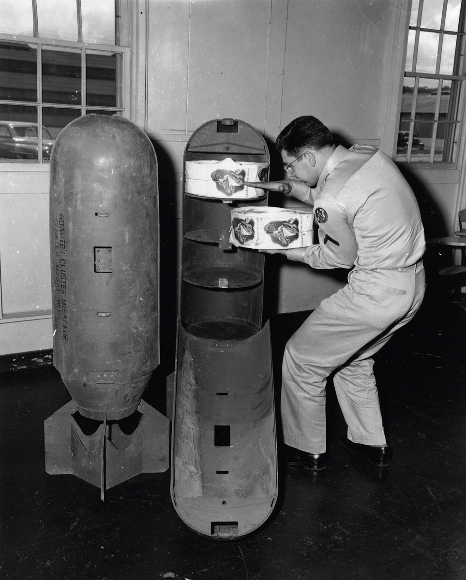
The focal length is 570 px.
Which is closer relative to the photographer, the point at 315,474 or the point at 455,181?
the point at 315,474

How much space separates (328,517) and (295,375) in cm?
64

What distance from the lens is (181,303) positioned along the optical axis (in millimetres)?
3361

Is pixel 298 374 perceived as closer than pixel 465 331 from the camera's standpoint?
Yes

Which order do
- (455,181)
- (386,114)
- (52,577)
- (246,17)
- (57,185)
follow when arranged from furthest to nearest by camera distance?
(455,181)
(386,114)
(246,17)
(57,185)
(52,577)

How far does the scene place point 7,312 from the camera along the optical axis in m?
3.88

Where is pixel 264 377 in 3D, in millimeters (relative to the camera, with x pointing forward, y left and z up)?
(2811, -156, -436)

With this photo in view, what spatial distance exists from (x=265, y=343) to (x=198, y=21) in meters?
2.42

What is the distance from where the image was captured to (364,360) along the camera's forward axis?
2.91 meters

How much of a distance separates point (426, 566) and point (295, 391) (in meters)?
0.92

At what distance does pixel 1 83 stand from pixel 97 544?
3.24 metres

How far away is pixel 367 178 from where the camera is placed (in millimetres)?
2455

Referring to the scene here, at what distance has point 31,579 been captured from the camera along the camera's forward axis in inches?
79.6

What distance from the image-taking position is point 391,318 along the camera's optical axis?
8.34 feet

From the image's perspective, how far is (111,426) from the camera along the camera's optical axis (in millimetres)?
2717

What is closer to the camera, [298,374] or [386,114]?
[298,374]

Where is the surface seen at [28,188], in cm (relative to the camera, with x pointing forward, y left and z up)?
(375, 135, 67)

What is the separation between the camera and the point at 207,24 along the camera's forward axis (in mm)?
3967

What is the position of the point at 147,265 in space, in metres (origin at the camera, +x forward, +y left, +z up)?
(2.58, 0.39, 0.11)

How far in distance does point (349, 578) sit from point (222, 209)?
6.54ft

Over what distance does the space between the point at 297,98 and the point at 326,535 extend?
3.33m

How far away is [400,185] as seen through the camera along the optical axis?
2.53m

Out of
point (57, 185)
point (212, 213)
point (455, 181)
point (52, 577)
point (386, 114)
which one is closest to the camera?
point (52, 577)
